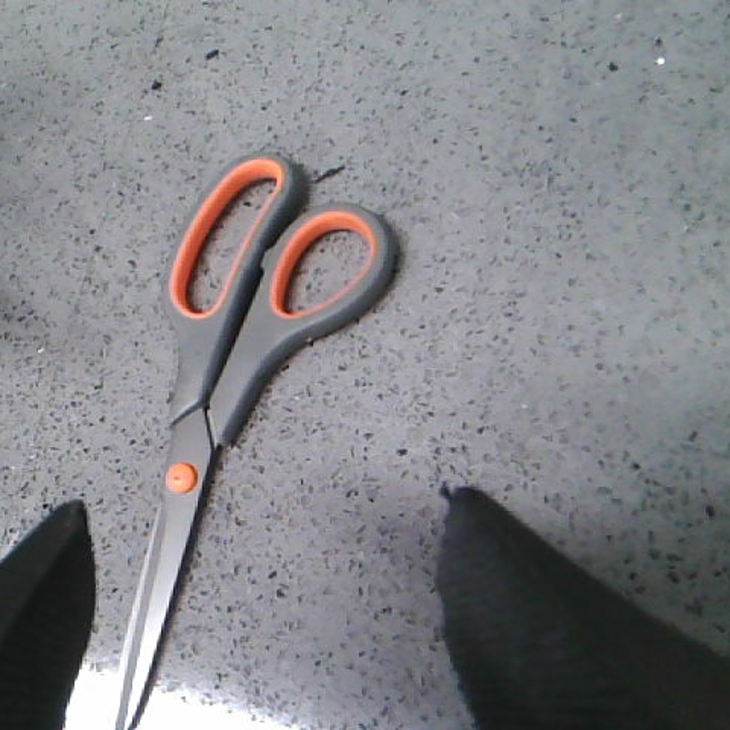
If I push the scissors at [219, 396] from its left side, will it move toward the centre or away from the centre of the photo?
toward the centre
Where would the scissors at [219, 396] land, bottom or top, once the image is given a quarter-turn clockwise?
top
